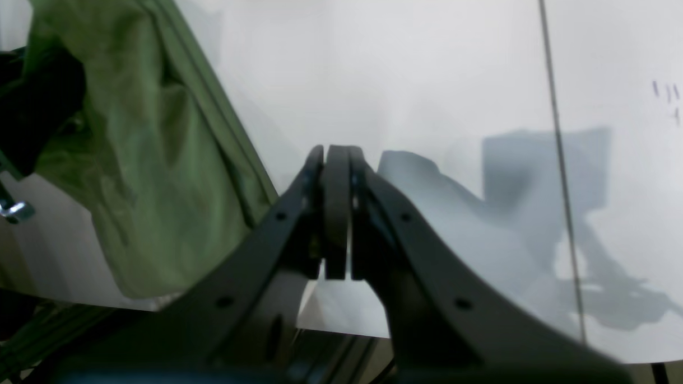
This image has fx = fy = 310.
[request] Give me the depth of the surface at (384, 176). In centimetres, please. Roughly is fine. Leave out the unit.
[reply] 16
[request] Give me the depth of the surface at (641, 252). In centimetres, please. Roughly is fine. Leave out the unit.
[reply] 12
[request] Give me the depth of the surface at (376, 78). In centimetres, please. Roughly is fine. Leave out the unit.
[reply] 15
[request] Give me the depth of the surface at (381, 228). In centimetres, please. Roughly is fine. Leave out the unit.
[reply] 8
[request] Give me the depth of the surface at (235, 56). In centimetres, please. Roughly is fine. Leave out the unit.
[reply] 18
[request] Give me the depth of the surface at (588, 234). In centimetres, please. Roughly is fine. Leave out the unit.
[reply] 13
